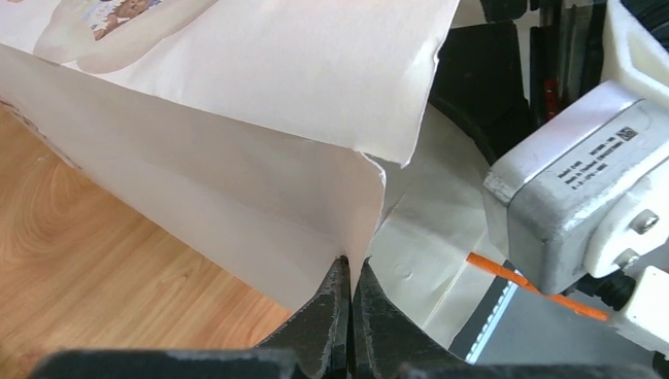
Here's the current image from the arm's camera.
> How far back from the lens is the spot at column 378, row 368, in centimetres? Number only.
6.5
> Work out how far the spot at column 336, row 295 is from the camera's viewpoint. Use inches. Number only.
4.2
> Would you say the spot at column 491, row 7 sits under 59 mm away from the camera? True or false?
false
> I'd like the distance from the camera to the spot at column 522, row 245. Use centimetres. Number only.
10.5
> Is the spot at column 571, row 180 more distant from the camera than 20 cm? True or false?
false
